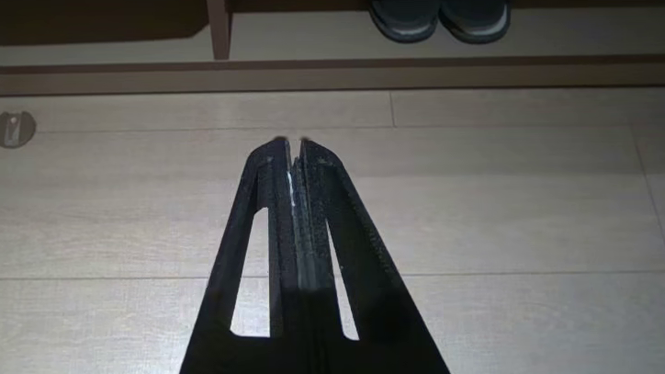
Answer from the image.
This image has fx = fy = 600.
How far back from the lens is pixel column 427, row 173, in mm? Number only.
782
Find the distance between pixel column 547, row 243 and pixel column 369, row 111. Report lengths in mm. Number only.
268
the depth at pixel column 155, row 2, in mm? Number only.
748
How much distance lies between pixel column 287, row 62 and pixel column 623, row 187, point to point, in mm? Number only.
443
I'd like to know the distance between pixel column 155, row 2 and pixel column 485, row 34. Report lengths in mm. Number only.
412
